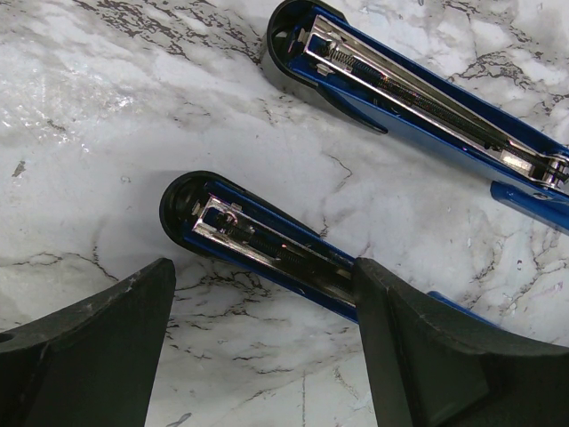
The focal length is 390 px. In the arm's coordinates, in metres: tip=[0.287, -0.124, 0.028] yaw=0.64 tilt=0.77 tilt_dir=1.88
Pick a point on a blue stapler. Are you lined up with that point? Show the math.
Blue stapler: at (325, 62)
Where the gripper would land if lowered straight down: (264, 266)
Error right in the image ~ 0.019 m
Error up in the image ~ 0.074 m
Image right, in the arm's axes = (cos(yaw), sin(yaw)) = (cos(0.64), sin(0.64)) = (0.802, 0.597)
Image up, in the arm's axes = (-sin(yaw), cos(yaw)) = (-0.597, 0.802)
Move = error right * image right + error up * image up = 0.019 * (0.802, 0.597) + 0.074 * (-0.597, 0.802) = (-0.029, 0.071) m
Goal = tip + move = (0.287, -0.124) + (-0.029, 0.071) = (0.258, -0.053) m
Length of the move = sqrt((-0.029)**2 + 0.071**2) = 0.077 m
Lined up (within 0.02 m)? 0.077 >= 0.02, so no
